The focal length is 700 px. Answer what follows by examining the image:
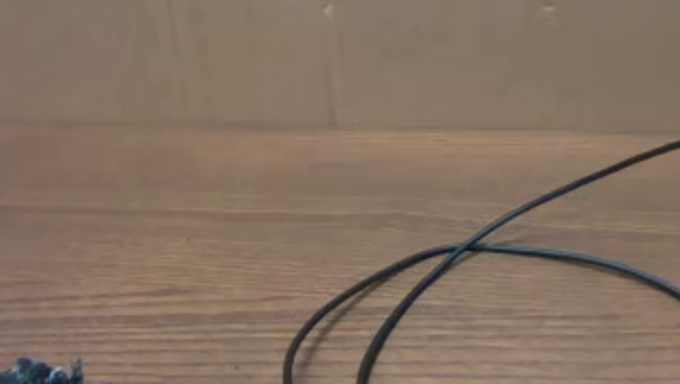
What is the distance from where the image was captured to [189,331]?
1.395 ft

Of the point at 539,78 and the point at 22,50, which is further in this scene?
the point at 22,50

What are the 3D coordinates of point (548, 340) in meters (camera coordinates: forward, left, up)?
(0.381, -0.116, -0.082)

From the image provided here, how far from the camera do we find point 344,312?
0.425 meters

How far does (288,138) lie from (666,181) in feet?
1.087

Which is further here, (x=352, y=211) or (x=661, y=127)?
(x=661, y=127)

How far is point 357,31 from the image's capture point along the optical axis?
618 mm

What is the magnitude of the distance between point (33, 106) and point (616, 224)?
57.8 centimetres

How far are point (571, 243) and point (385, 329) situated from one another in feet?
0.487

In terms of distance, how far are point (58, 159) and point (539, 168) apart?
1.402 feet

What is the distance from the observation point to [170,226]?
534mm

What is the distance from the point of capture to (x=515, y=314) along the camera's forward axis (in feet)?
1.326

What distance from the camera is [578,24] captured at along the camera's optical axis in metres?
0.565

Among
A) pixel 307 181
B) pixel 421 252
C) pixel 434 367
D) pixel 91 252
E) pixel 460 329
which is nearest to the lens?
pixel 434 367

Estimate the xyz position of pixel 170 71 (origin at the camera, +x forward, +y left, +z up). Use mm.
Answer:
(682, 159, 116)

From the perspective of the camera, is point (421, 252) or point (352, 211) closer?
point (421, 252)

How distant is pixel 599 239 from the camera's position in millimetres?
460

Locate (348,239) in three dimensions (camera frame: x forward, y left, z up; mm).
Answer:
(493, -8, -32)

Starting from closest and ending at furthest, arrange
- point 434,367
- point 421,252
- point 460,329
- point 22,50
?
point 434,367
point 460,329
point 421,252
point 22,50

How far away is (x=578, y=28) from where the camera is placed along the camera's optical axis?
22.32 inches

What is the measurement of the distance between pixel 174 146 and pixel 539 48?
34.2 centimetres

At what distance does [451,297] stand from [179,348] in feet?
0.526

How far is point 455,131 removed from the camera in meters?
0.633
